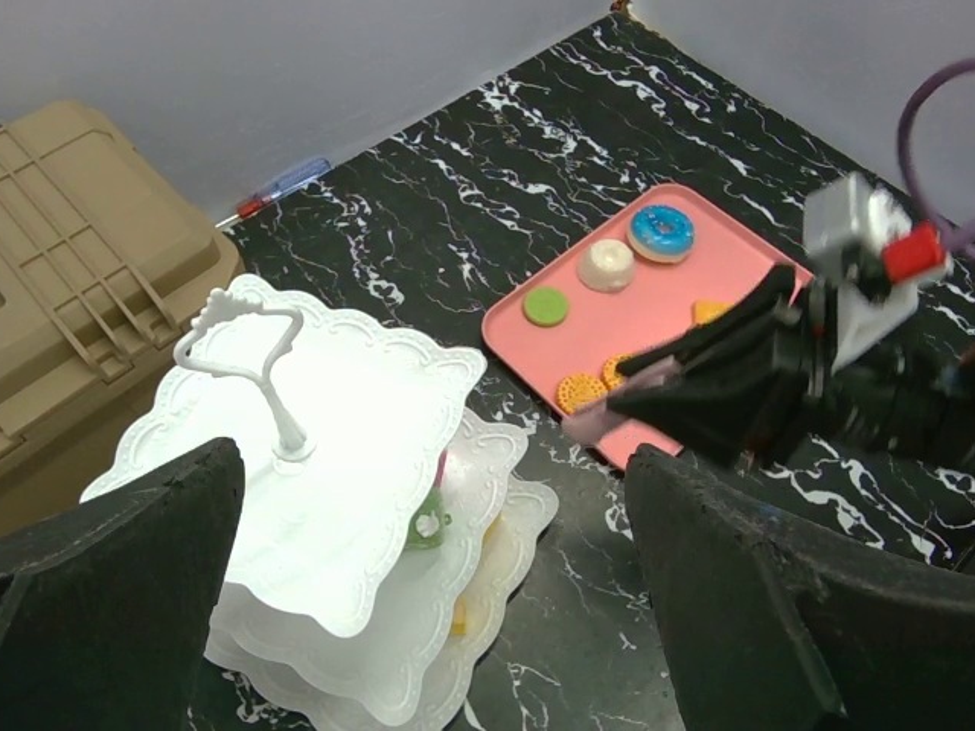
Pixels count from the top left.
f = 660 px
**Question:** Once the photo is flipped left to right, which side of the frame holds the blue-topped pastry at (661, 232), left or right?
**Answer:** left

**Question:** Suppose the robot wants the blue-topped pastry dead centre in its view. Should it rotate the camera left or right?
**Answer:** right

